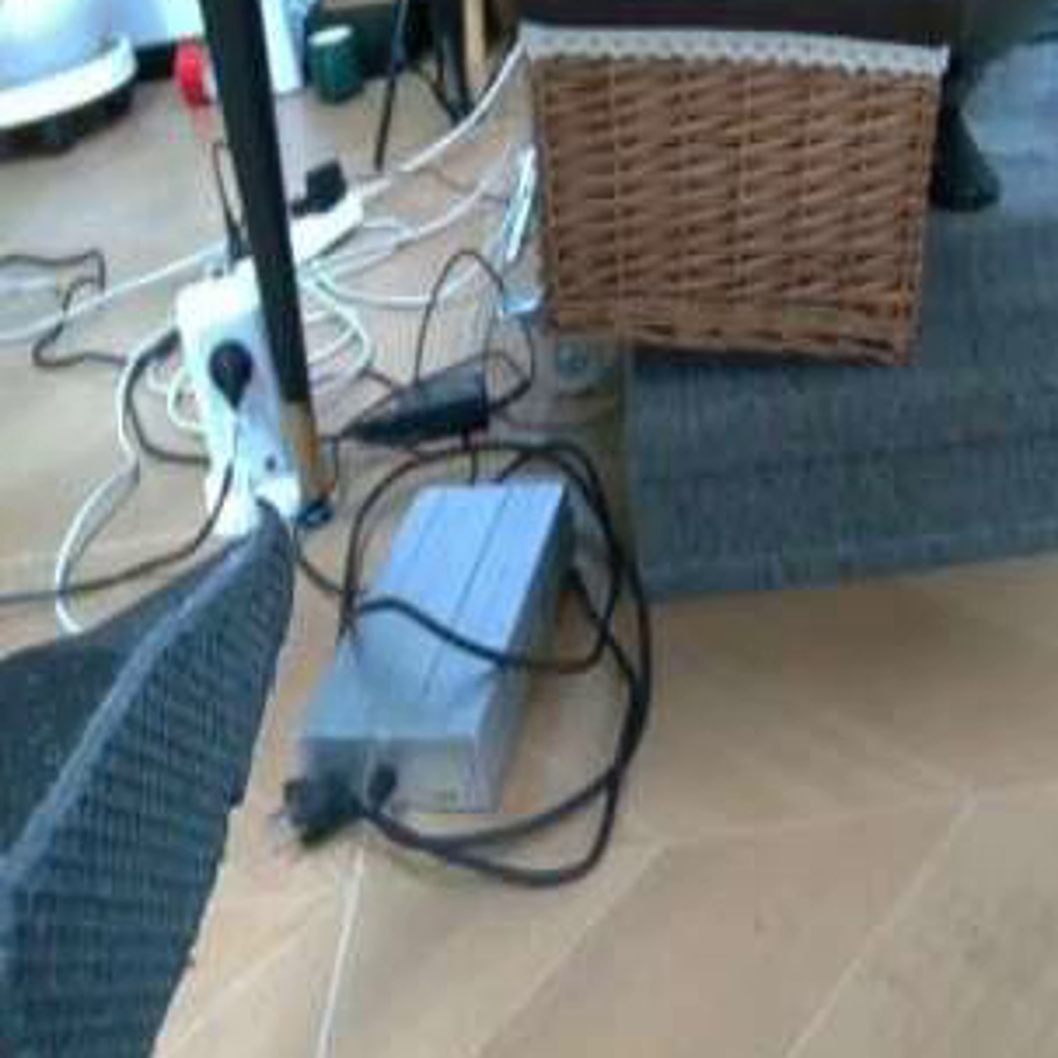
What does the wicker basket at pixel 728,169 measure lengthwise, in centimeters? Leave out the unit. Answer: 28.3
